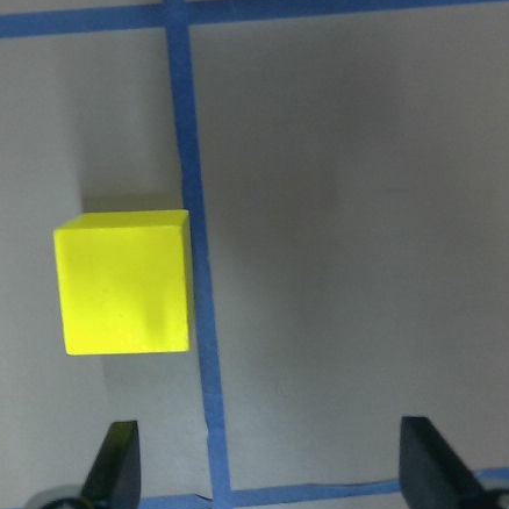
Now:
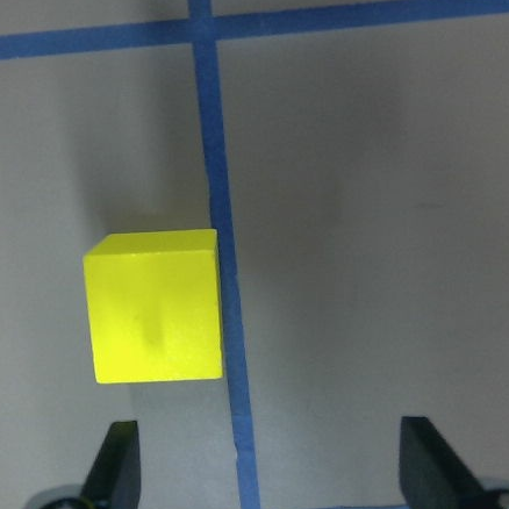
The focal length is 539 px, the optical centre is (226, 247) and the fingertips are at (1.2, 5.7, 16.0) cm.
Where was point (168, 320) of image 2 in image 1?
[137, 294]
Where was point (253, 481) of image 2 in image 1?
[224, 458]
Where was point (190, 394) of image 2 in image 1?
[161, 370]
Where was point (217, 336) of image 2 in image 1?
[186, 310]
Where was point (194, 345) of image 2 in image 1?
[163, 319]
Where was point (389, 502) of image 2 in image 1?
[355, 480]
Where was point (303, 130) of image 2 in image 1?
[275, 115]
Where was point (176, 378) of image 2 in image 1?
[144, 350]
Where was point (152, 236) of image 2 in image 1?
[125, 215]
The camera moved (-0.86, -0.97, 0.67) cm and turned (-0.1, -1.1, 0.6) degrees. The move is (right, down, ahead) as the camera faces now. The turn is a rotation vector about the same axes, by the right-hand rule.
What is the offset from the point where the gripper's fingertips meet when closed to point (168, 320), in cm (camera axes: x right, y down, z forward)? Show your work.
In image 1: (137, 294)
Lens distortion: small
Without the rotation = (137, 294) rotated by (0.1, 1.1, -0.6) degrees = (148, 294)
Disparity in y = 294 - 320 = -26 px
Pixels from centre = 294 - 247 = 47 px
Depth = (focal length × move down - pixels from centre × move ahead) / disparity = (539 × (-0.97) - 47 × 0.67) / (-26) = (-522.83 - 31.49) / (-26) = -554.32 / (-26) = 21.3 cm
Right of the camera = (x - centre x) × depth / focal length = (168 - 226) × 21.3 / 539 = -2.3 cm
Down from the camera = (y - centre y) × depth / focal length = (320 - 247) × 21.3 / 539 = 2.9 cm
From the fingertips = (right, down, depth) - fingertips = (-2.3, 2.9, 21.3) - (1.2, 5.7, 16.0) = (-3.5, -2.8, 5.3) cm
Would closing now pinch that exact spot? no
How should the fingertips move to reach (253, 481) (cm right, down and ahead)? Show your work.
In image 1: (224, 458)
Lens distortion: small
Without the rotation = (224, 458) rotated by (0.1, 1.1, -0.6) degrees = (237, 457)
Disparity in y = 457 - 481 = -24 px
Pixels from centre = 457 - 247 = 210 px
Depth = (focal length × move down - pixels from centre × move ahead) / disparity = (539 × (-0.97) - 210 × 0.67) / (-24) = (-522.83 - 140.7) / (-24) = -663.53 / (-24) = 27.6 cm
Right of the camera = (x - centre x) × depth / focal length = (253 - 226) × 27.6 / 539 = 1.4 cm
Down from the camera = (y - centre y) × depth / focal length = (481 - 247) × 27.6 / 539 = 12.0 cm
From the fingertips = (right, down, depth) - fingertips = (1.4, 12.0, 27.6) - (1.2, 5.7, 16.0) = (0.2, 6.3, 11.6) cm
Would closing now pinch that exact spot? no
